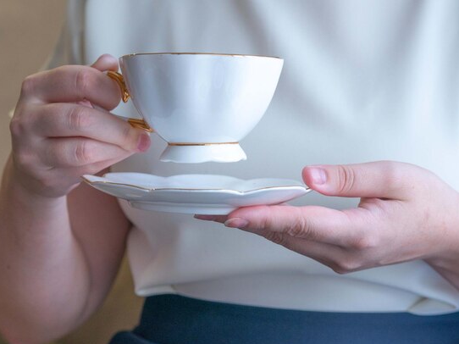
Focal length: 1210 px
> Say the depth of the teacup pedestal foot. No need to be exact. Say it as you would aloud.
seventy-nine centimetres
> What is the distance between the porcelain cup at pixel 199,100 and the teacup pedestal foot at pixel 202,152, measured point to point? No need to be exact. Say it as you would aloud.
five centimetres
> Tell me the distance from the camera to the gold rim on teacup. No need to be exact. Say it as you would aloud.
seventy-four centimetres
